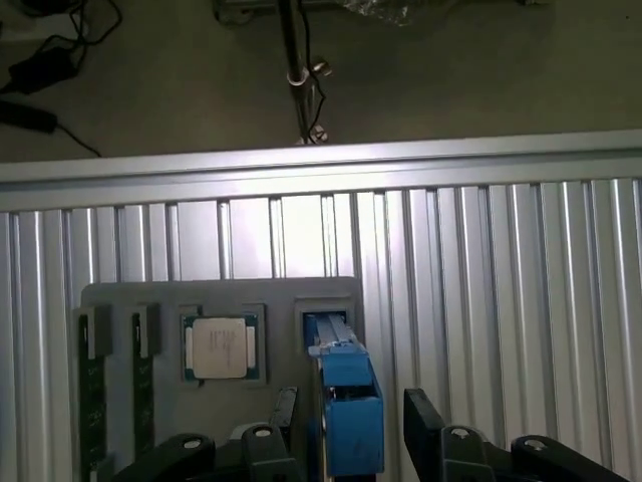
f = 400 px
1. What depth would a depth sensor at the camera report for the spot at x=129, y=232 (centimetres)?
29.5 centimeters
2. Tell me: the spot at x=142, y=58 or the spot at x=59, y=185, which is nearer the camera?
the spot at x=59, y=185
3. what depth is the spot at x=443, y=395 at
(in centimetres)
29.2 centimeters
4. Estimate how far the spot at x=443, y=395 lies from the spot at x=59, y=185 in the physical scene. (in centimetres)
32.9 centimeters
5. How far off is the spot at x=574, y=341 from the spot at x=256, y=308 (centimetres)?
24.0 centimeters
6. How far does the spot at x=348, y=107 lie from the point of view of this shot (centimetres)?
111.3 centimeters
